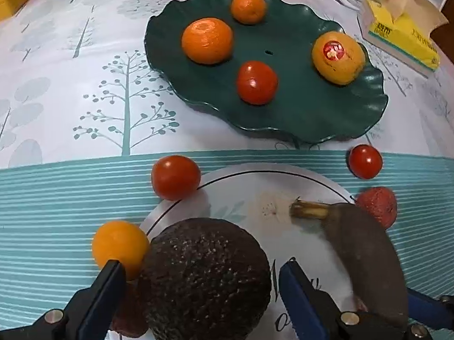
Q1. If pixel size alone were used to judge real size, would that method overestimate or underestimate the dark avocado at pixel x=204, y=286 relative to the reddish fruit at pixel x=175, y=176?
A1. overestimate

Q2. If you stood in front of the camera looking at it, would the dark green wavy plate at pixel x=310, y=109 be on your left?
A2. yes

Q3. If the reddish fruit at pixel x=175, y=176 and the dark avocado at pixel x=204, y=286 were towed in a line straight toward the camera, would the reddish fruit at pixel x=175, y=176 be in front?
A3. no

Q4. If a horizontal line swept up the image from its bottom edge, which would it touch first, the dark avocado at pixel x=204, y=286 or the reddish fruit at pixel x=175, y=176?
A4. the dark avocado

